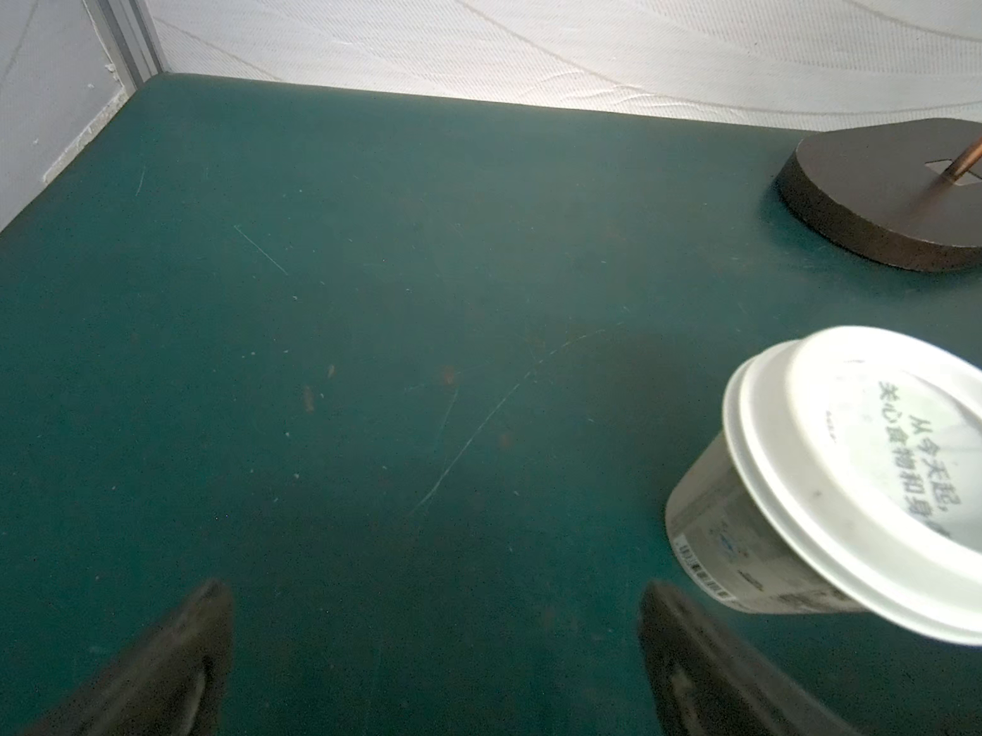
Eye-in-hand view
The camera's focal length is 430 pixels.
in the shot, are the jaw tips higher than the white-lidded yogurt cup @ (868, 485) no
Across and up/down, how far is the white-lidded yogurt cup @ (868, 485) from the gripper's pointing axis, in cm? right 9.5 centimeters and up 2.4 centimeters
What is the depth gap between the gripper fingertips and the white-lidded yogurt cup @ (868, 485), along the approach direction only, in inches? about 0.4 inches
